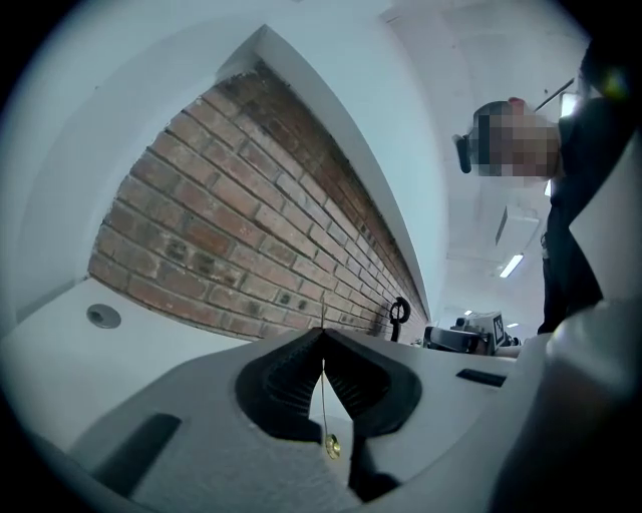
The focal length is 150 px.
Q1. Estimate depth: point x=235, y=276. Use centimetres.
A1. roughly 34.8 cm

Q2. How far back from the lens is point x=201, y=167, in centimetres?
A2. roughly 25.5 cm

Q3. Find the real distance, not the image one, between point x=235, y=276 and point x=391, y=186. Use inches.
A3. roughly 23.4 in

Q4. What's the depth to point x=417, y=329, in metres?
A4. roughly 2.506 m

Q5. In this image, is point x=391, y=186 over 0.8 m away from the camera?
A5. no

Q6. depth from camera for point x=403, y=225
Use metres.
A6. roughly 0.677 m

